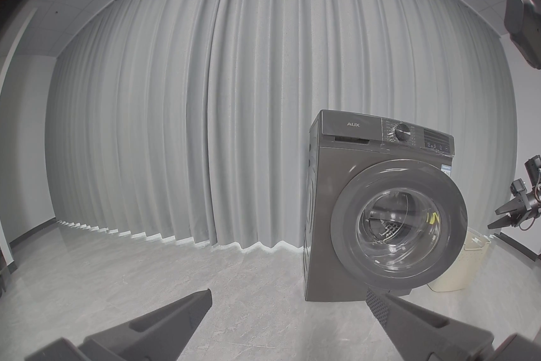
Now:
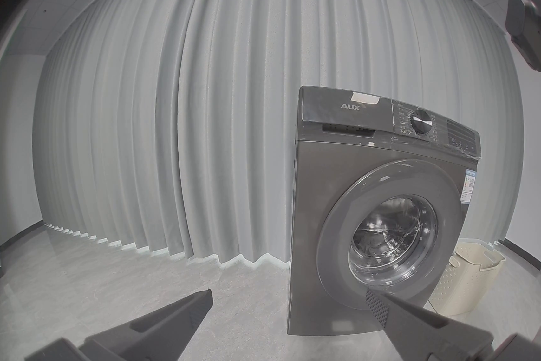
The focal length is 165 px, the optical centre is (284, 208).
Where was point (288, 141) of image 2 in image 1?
[303, 144]
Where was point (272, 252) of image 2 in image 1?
[287, 239]
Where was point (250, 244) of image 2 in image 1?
[269, 231]
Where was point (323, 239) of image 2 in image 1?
[336, 213]
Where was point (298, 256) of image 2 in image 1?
[318, 228]
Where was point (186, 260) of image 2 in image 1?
[210, 247]
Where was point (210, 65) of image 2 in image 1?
[236, 78]
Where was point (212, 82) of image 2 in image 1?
[238, 93]
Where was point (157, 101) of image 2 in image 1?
[187, 107]
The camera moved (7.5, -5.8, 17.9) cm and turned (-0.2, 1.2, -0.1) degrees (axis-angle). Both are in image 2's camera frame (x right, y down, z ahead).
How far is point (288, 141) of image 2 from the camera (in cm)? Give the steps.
In image 1: (303, 144)
Lens distortion: small
With the camera's turn undone = (303, 144) rotated by (0.2, -1.2, 0.1) degrees = (300, 144)
Shift in x = 300 - 288 = 12 px
Pixels from centre = 300 - 284 = 16 px
Depth = (focal length * move right - pixels from centre * move ahead) / shift = (165 * 7.5 - 16 * 17.9) / 12 = (1237.5 - 286.4) / 12 = 951.1 / 12 = 79.3 cm
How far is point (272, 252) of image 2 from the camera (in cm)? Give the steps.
In image 1: (287, 239)
Lens distortion: small
With the camera's turn undone = (287, 239) rotated by (0.2, -1.2, 0.1) degrees = (283, 238)
Shift in y = 238 - 252 = -14 px
Pixels from centre = 238 - 208 = 30 px
Depth = (focal length * move down - pixels from centre * move ahead) / shift = (165 * (-5.8) - 30 * 17.9) / (-14) = (-957 - 537) / (-14) = -1494 / (-14) = 106.7 cm
